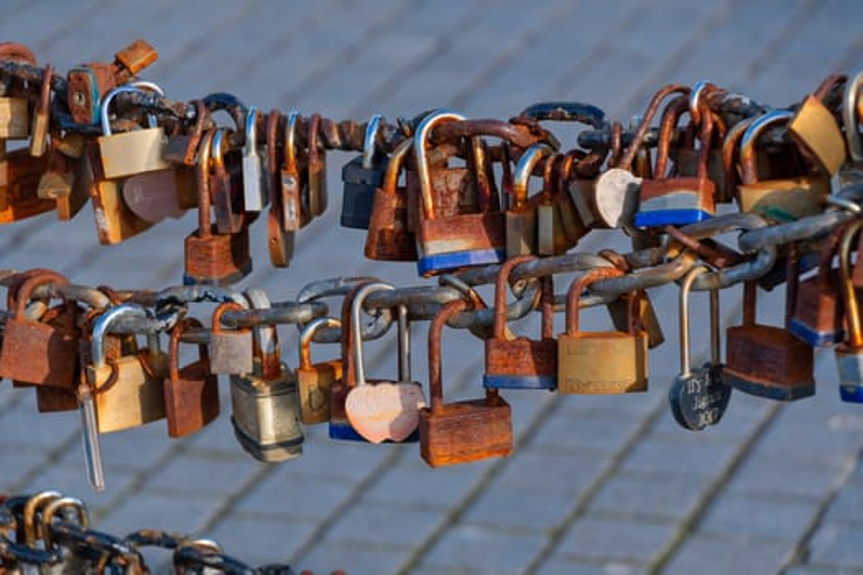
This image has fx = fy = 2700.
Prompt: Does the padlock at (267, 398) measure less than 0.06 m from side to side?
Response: yes

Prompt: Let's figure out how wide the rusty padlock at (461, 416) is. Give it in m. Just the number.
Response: 0.04

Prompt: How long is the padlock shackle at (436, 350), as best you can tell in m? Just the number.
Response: 0.05

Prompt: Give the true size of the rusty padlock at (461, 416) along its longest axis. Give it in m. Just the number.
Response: 0.07

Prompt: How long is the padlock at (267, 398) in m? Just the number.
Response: 0.08

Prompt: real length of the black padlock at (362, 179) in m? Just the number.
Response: 0.05

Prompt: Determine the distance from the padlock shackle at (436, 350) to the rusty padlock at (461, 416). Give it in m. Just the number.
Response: 0.03

